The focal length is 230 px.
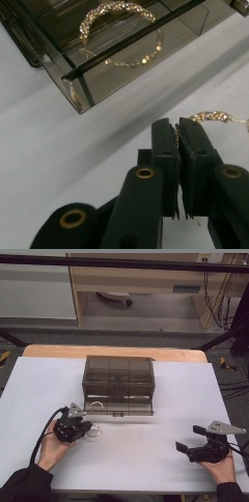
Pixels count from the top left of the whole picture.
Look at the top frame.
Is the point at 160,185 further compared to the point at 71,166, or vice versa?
the point at 71,166

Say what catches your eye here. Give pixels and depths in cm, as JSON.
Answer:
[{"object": "open drawer", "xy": [87, 78], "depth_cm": 8.8}]

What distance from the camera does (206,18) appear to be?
0.11 m

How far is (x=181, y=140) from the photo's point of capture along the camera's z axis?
0.289ft

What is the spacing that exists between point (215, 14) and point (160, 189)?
0.10 meters

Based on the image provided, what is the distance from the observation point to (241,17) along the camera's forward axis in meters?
0.17

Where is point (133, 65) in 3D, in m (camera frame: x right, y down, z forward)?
(0.004, -0.027, 0.102)

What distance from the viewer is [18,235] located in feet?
0.39

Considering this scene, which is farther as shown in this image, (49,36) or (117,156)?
(117,156)

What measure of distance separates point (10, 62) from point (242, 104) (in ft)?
0.53

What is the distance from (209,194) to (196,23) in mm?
82

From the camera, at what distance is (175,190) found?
7.5cm

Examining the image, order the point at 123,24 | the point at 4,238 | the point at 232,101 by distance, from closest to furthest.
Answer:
1. the point at 4,238
2. the point at 232,101
3. the point at 123,24

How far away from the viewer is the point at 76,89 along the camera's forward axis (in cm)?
8.8

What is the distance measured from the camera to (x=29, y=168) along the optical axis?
13.4cm

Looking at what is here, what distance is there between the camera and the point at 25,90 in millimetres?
157

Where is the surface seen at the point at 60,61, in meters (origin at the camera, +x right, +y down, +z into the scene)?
(-0.025, -0.025, 0.093)
